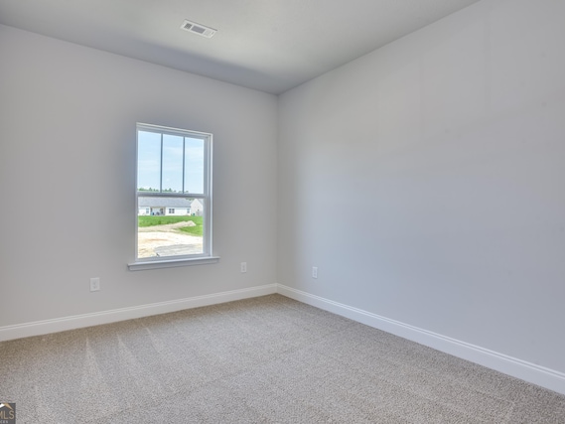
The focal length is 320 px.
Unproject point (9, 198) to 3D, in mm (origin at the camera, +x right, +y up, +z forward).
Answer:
(-2254, 115, 2513)

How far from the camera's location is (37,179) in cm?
262

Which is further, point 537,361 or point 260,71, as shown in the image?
point 260,71

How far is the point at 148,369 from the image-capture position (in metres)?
2.12

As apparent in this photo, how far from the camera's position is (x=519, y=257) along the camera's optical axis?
2.16 m

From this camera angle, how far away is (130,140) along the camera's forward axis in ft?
10.1

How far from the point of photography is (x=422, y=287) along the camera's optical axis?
2671 millimetres

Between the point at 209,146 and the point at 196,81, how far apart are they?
0.72 m

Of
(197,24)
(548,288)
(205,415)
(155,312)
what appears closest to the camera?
(205,415)

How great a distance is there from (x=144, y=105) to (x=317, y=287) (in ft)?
8.80

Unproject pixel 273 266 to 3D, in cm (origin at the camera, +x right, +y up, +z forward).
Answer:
(-12, -72, 417)

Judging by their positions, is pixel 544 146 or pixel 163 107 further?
pixel 163 107

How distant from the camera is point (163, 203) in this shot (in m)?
3.37

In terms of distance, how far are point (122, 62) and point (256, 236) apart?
2.38 metres

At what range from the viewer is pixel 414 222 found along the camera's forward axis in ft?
8.94

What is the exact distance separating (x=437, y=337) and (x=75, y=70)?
152 inches

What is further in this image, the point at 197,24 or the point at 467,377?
the point at 197,24

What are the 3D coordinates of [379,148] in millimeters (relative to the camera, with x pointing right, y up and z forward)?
(901, 593, 2983)

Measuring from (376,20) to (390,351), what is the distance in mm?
2591

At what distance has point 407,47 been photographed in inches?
108

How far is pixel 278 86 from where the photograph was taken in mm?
3893

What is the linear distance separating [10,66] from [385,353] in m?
3.81

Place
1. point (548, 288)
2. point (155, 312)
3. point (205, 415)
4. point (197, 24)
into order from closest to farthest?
point (205, 415)
point (548, 288)
point (197, 24)
point (155, 312)
